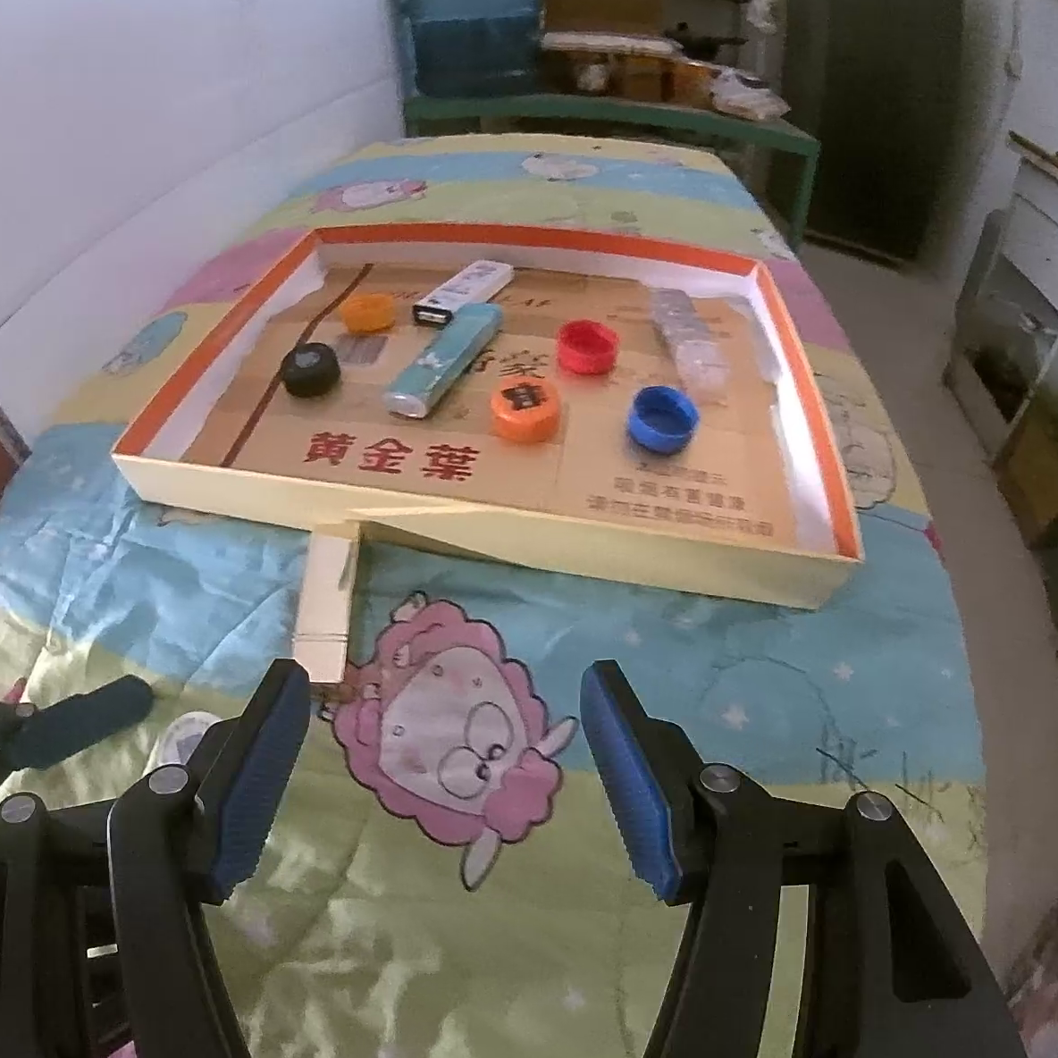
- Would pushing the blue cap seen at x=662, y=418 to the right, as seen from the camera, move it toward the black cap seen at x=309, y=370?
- No
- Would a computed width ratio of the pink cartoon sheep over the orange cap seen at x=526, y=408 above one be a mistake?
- No
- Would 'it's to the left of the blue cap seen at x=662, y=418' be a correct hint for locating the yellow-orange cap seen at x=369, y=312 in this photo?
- Yes
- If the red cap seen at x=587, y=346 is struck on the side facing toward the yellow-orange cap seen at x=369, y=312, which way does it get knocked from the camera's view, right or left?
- Right
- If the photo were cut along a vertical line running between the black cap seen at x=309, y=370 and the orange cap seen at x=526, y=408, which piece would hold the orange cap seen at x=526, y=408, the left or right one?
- Right
